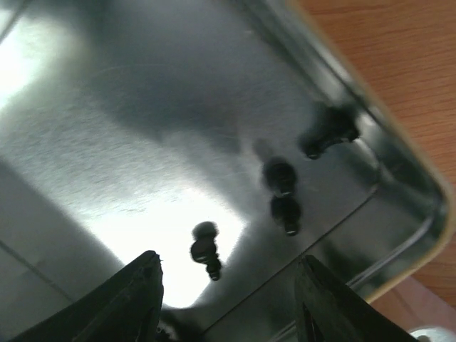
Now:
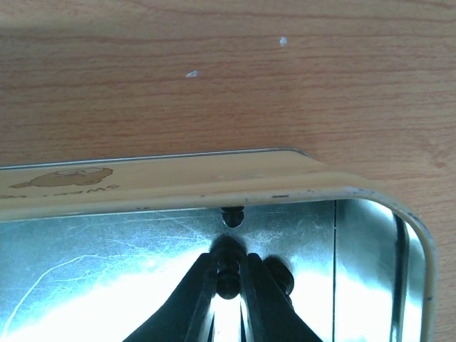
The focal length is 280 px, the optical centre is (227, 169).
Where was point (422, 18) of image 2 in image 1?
out of view
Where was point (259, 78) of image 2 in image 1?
out of view
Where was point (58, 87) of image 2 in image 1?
out of view
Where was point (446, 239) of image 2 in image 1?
[393, 70]
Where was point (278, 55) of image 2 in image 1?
out of view
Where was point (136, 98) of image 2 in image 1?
out of view
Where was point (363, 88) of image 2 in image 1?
out of view
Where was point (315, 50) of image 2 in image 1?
out of view
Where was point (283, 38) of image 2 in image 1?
out of view
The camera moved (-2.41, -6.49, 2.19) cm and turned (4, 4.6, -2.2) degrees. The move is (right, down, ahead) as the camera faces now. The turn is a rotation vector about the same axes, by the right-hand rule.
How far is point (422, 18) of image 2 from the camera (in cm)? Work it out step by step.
In image 1: out of view, so can't triangulate
Depth by eye ≈ 10.2 cm
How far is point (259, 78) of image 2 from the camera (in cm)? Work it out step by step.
In image 1: out of view, so can't triangulate
Depth by eye ≈ 10.4 cm
